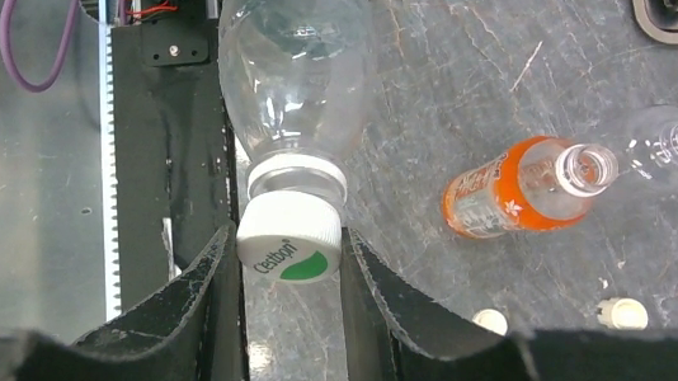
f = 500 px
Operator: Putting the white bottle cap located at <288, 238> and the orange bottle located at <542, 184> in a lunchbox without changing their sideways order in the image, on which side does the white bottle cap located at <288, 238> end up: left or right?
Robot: left
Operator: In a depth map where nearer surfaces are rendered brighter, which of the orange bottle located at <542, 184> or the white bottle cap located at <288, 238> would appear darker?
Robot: the orange bottle
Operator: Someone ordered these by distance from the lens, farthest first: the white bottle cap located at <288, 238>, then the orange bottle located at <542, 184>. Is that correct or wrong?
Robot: wrong
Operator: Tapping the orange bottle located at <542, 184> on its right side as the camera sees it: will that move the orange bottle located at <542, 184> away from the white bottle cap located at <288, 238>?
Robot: no
